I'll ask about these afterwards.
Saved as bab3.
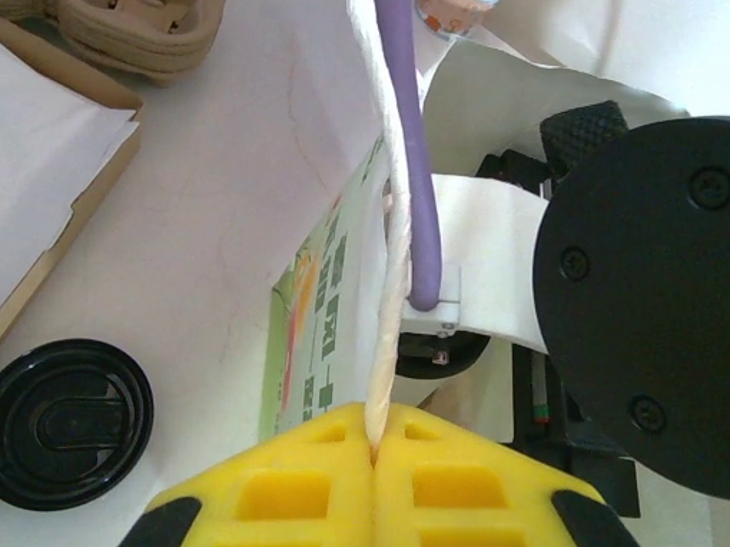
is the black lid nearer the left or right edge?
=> Left.
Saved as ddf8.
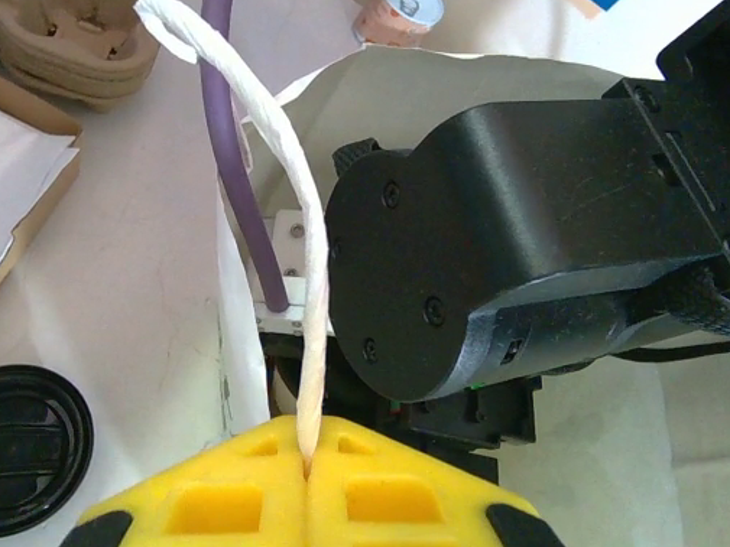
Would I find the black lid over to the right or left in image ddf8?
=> Left.
